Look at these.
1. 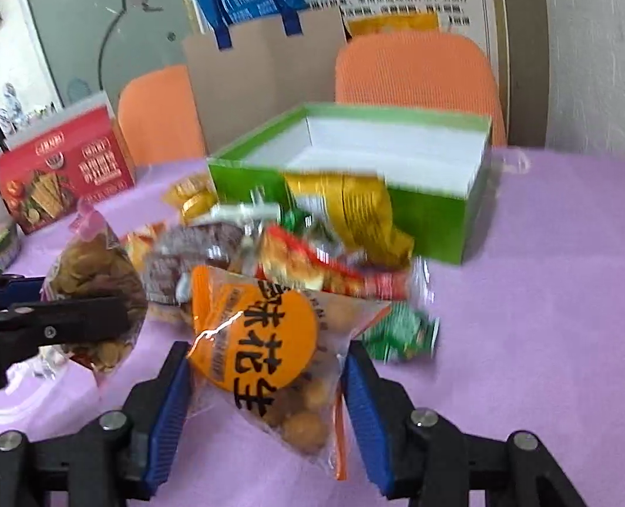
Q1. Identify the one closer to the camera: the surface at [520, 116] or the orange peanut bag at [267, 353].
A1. the orange peanut bag at [267, 353]

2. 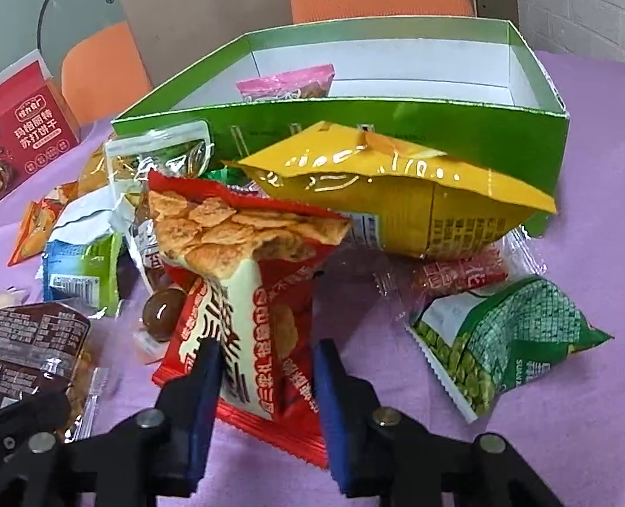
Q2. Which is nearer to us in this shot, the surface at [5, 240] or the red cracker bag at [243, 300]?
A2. the red cracker bag at [243, 300]

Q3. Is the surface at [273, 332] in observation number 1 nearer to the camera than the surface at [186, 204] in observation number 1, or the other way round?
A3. the surface at [273, 332] in observation number 1

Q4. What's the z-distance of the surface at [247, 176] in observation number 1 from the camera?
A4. 356 millimeters

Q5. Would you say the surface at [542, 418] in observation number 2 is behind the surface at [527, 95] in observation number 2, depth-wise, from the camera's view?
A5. no

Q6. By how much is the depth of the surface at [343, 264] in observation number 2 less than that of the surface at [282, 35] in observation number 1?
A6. 578 millimeters

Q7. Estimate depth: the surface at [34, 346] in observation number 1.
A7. 98 millimeters

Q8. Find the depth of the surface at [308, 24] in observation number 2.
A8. 312 millimeters

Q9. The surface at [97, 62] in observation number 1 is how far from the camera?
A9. 1147 millimeters

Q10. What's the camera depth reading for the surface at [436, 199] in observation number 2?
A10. 92 millimeters

